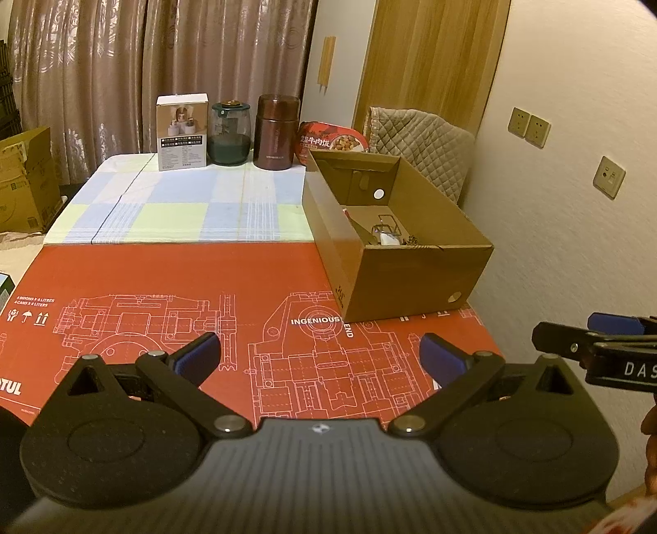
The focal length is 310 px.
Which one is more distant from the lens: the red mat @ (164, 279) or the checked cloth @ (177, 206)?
checked cloth

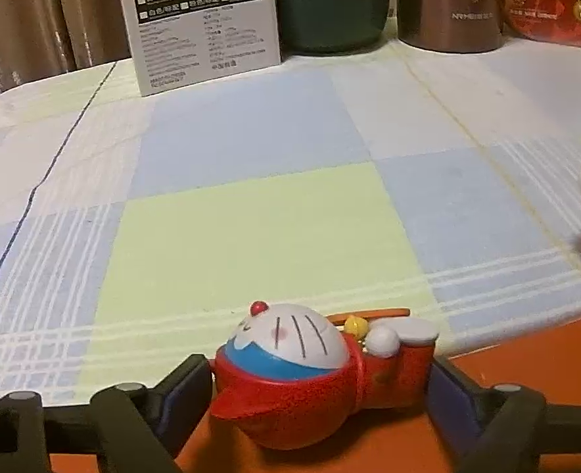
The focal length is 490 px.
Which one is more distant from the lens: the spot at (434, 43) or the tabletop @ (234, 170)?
spot at (434, 43)

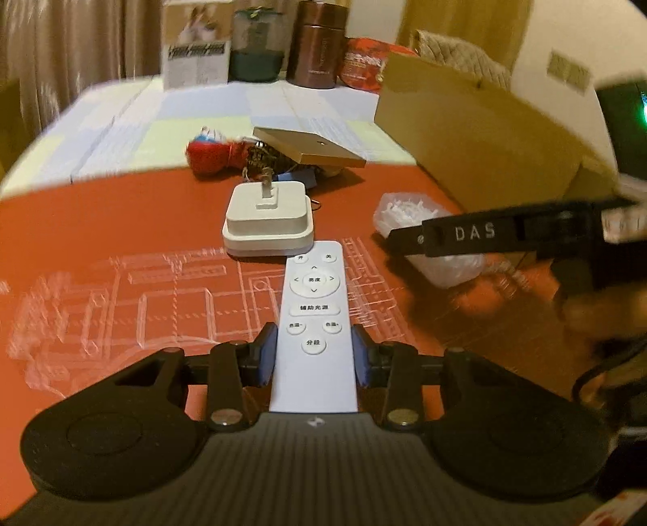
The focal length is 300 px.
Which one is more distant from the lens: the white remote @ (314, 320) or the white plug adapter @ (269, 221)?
white plug adapter

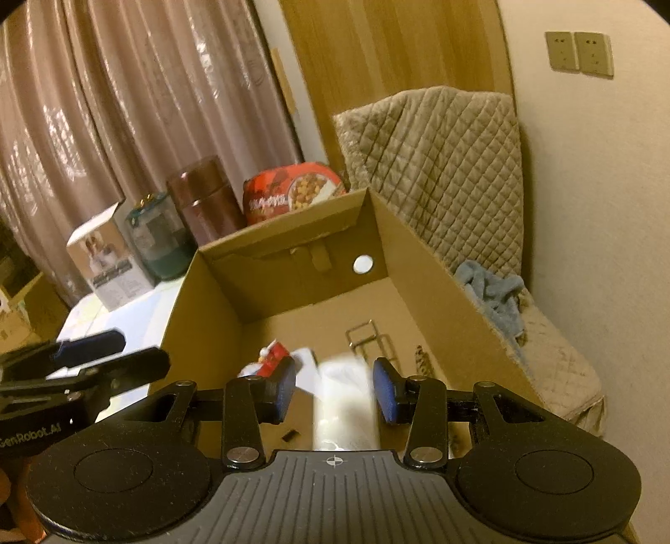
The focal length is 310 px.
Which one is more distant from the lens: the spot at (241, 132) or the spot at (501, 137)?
spot at (241, 132)

